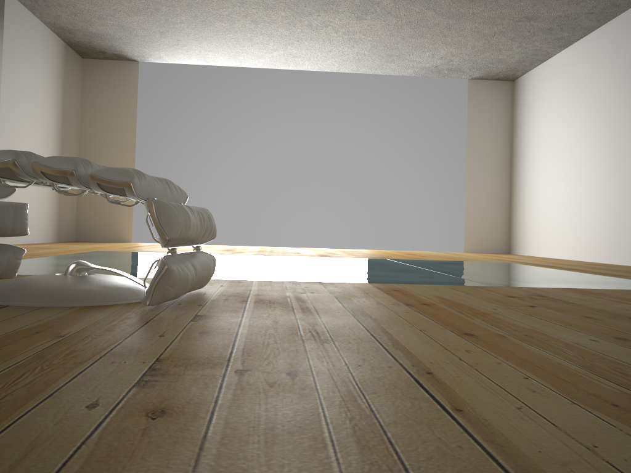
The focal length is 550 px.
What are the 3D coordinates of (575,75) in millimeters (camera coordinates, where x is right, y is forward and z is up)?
(2918, 6138, 1627)

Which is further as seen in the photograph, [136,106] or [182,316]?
[136,106]

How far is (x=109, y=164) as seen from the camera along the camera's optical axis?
7.32m

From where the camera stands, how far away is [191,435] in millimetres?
594

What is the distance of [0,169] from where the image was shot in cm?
150

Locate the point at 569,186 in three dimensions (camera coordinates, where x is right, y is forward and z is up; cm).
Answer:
(287, 618, 38)

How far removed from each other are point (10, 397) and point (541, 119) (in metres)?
7.14

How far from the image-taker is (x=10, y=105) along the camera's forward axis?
5.40 metres

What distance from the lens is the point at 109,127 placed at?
24.1 ft

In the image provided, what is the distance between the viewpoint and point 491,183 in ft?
25.3

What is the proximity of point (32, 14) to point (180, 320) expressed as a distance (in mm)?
5753

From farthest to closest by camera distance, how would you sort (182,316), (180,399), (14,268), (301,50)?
(301,50)
(14,268)
(182,316)
(180,399)

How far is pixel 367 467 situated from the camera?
1.74 ft

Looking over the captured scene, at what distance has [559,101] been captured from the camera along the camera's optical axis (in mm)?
6473

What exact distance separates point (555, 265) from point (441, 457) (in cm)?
467

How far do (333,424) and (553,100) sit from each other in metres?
6.82

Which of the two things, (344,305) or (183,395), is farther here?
(344,305)

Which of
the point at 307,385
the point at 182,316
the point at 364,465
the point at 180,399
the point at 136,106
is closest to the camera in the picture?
the point at 364,465

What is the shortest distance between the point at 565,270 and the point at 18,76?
5409 millimetres

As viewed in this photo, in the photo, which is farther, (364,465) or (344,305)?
(344,305)

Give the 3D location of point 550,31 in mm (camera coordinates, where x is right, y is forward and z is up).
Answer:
(2519, 5853, 2020)

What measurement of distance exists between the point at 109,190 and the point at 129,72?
645 centimetres

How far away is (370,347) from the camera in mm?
1082
